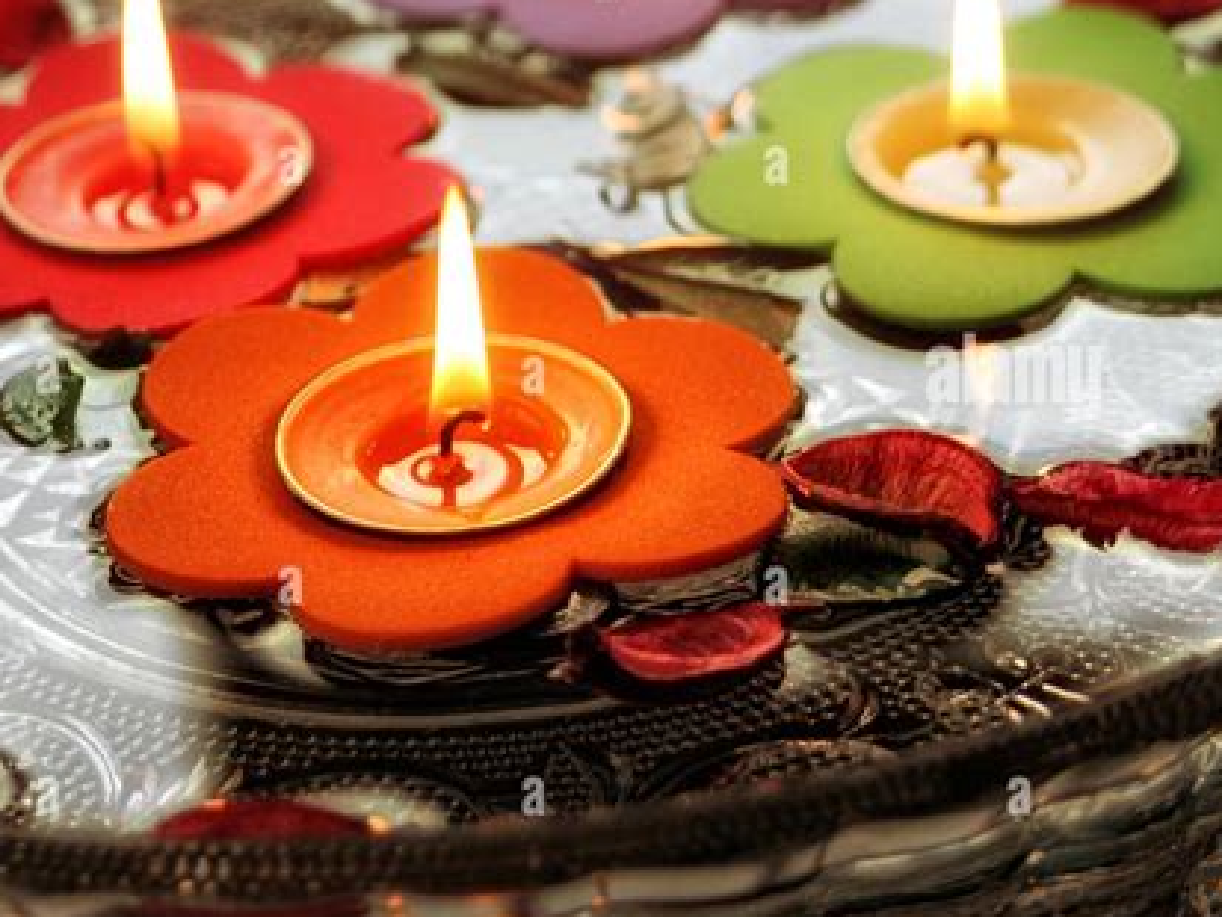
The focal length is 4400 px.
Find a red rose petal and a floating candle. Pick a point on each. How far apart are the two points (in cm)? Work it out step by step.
Red rose petal: at (900, 483), depth ≈ 50.4 cm
Floating candle: at (454, 421), depth ≈ 50.2 cm
Offset across the image ≈ 5.2 cm
Depth offset = 50.4 - 50.2 = 0.2 cm
Total distance = √(offset across the image² + depth offset²) = √(5.2² + 0.2²) = 5.2 cm
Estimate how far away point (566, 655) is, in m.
0.482
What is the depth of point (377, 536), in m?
0.492
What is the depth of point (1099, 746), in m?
0.438
